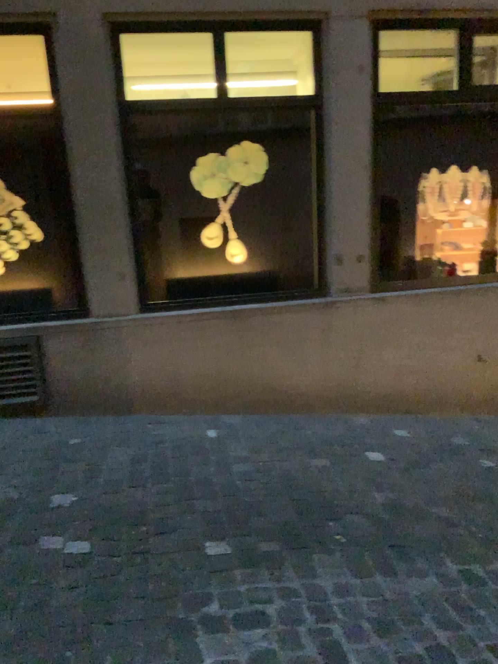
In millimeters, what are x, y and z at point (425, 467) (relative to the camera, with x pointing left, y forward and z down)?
(-985, 3043, 789)

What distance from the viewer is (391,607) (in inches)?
77.6

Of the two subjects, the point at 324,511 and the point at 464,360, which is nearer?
the point at 324,511

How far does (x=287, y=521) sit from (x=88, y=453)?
44.8 inches

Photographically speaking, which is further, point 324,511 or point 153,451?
point 153,451

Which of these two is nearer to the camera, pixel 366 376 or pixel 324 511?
pixel 324 511

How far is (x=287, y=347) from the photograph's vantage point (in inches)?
140

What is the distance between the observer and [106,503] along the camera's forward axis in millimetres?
2467

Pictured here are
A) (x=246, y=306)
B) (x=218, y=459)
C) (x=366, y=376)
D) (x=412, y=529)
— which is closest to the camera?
(x=412, y=529)

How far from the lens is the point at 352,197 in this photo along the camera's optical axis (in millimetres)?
3436

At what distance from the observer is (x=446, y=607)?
199cm

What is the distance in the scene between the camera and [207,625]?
184 centimetres

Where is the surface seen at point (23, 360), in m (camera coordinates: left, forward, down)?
(1.35, 3.29, 0.22)

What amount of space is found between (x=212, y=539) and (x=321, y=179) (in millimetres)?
2211

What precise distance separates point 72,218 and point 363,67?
6.36 feet

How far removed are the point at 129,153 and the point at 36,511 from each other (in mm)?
1995

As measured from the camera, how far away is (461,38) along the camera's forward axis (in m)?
3.33

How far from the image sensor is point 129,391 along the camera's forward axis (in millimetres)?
3441

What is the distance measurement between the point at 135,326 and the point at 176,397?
1.73 ft

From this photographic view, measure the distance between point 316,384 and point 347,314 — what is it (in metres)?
0.51

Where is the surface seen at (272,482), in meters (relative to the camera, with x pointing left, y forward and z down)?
(-0.12, 2.77, 0.80)

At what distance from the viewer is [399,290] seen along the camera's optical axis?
11.8 feet

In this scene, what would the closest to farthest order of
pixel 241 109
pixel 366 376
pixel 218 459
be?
1. pixel 218 459
2. pixel 241 109
3. pixel 366 376
